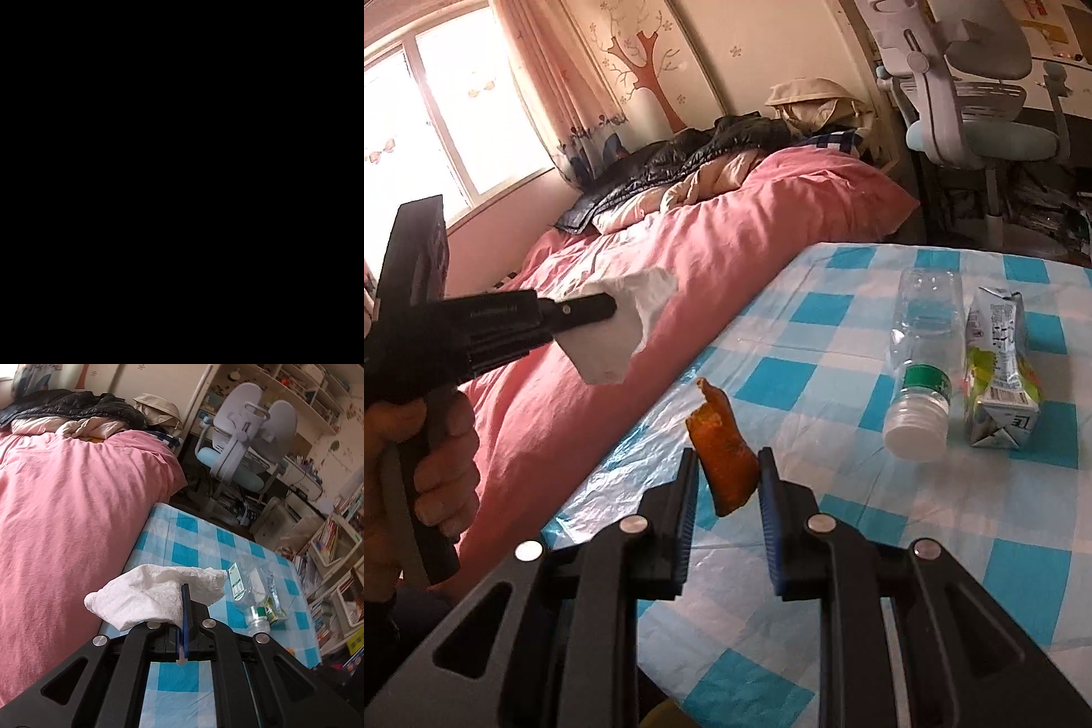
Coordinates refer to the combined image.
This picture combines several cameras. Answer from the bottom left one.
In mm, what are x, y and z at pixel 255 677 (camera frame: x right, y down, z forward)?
(32, 56, 53)

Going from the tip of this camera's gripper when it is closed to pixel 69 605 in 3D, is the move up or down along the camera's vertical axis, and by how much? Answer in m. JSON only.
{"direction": "down", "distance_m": 0.031}

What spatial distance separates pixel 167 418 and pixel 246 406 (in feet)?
1.713

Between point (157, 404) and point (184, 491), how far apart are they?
0.667 m

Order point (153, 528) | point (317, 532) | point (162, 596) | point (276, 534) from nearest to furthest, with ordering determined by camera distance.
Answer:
point (162, 596) < point (153, 528) < point (317, 532) < point (276, 534)

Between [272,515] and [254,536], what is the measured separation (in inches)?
10.28

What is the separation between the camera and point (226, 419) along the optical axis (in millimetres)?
621

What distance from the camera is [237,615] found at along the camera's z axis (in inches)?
11.49

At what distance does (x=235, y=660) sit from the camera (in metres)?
0.055

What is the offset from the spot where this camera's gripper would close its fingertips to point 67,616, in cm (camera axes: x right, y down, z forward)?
(-12.0, 4.1, 1.6)

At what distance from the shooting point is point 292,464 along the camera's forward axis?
105.1 centimetres

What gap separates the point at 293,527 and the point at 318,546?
220 millimetres

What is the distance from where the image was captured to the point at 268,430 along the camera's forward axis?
522mm

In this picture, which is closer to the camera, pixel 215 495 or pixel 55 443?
pixel 55 443

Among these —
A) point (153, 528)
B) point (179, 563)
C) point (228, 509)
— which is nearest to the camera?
point (179, 563)

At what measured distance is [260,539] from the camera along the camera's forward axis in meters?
1.337

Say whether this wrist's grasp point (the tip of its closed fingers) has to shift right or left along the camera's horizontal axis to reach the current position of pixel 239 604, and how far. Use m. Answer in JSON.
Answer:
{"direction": "right", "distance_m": 0.107}

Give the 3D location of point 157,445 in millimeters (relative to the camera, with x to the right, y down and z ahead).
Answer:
(-103, -425, 643)

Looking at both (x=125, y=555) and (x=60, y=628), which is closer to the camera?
(x=60, y=628)

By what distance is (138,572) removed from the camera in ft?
0.352

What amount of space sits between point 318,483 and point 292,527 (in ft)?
2.122

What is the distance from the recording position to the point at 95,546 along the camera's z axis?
222mm

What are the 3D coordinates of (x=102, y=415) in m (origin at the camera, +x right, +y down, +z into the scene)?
(-0.340, -0.564, 0.527)

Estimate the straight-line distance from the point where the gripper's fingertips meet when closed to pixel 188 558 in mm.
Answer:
216

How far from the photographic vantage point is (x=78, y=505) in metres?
0.249

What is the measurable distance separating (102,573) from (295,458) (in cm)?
200.4

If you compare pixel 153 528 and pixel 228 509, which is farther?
pixel 228 509
